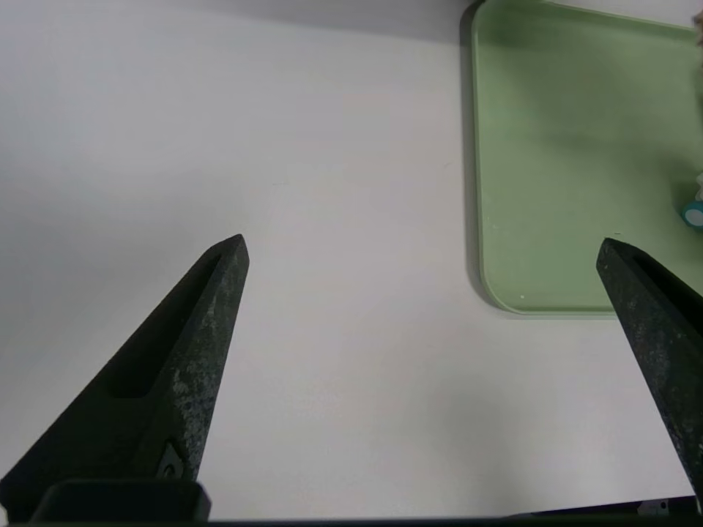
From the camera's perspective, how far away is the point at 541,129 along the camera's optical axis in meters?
0.38

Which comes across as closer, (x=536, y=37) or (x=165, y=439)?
(x=165, y=439)

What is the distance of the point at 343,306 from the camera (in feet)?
1.11

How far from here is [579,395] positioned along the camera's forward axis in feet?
1.15

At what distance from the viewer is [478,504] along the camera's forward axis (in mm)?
326

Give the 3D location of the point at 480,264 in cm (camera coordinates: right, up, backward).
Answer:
(9.9, -0.1, -35.6)

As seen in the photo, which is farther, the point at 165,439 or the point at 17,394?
the point at 17,394

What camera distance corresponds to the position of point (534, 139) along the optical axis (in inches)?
15.02

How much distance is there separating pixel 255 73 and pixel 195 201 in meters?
0.11

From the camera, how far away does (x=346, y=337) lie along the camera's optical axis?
33.3cm

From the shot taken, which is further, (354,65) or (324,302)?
(354,65)

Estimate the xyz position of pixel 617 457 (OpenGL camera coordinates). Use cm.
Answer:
(20.6, -15.0, -34.6)

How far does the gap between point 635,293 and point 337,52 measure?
0.33 metres

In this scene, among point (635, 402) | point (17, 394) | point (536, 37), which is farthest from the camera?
point (536, 37)

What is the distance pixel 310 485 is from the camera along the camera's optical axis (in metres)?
0.31

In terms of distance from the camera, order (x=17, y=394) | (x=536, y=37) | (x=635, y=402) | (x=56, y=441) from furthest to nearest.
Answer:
(x=536, y=37) > (x=635, y=402) > (x=17, y=394) > (x=56, y=441)

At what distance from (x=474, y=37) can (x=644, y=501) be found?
15.50 inches

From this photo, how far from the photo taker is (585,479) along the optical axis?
34.0 centimetres

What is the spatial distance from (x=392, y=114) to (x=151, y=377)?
0.33 m

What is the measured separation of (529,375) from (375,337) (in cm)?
12.2

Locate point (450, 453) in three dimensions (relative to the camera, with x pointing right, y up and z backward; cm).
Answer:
(7.1, -13.5, -32.9)

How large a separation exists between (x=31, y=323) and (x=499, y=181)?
0.34m

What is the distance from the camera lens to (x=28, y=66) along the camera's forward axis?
1.103 feet
